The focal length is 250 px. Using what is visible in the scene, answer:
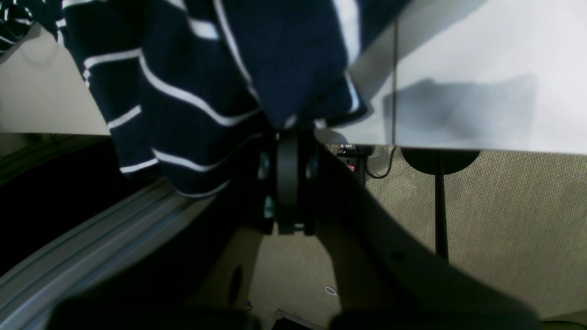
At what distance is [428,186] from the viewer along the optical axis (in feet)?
2.767

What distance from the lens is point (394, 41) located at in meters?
0.084

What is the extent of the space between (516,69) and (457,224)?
3.126 ft

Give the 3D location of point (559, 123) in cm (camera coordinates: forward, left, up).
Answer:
(7.3, -7.8, 1.2)

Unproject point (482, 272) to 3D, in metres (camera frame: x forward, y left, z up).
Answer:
(0.898, -0.681, -0.387)

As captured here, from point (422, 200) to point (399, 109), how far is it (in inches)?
35.33

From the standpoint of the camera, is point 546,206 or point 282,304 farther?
point 282,304

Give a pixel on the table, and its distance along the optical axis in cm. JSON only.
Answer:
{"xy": [481, 68], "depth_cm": 7.6}

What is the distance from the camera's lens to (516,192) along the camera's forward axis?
730 mm

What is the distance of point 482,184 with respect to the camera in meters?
0.759

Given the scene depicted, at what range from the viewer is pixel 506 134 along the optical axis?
0.262 ft

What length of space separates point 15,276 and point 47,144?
899 millimetres

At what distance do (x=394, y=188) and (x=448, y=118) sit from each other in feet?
2.879

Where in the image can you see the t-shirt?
[207,82]

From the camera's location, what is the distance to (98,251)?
0.197 m

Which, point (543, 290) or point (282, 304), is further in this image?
point (282, 304)

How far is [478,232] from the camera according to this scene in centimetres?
83.5

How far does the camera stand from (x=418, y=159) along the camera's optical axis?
779 mm

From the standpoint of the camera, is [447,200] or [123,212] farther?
[447,200]
